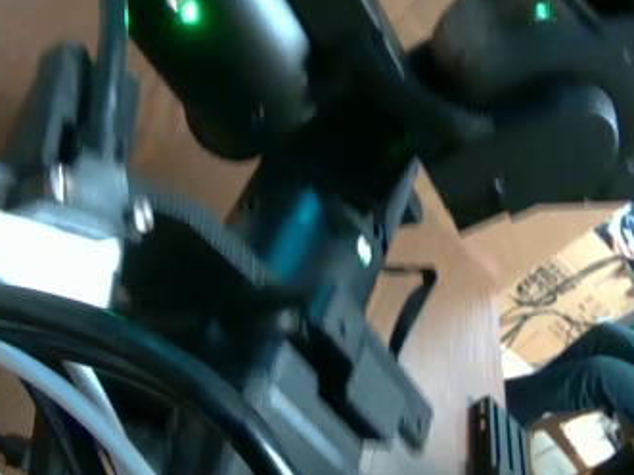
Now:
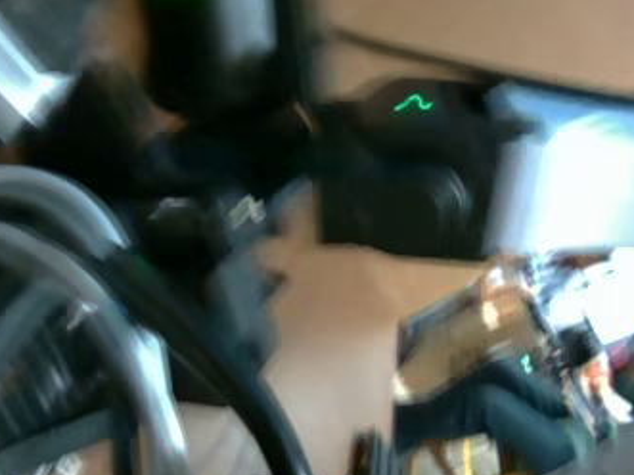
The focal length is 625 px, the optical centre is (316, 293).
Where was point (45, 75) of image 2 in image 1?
moved
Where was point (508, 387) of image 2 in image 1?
[623, 356]
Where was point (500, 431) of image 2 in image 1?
[621, 400]
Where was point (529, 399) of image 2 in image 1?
out of view
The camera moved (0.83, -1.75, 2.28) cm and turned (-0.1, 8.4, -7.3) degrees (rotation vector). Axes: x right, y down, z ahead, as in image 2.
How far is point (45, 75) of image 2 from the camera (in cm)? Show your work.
In image 1: it moved, so can't triangulate
Depth by eye ≈ 15.8 cm
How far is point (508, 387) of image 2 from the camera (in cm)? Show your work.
In image 1: (623, 356)
Lens distortion: small
Without the rotation = (623, 356) rotated by (0.1, -8.4, 7.3) degrees = (507, 382)
Shift in y = 382 − 387 = -5 px, too small to triangulate
Depth by eye ≈ 206.4 cm
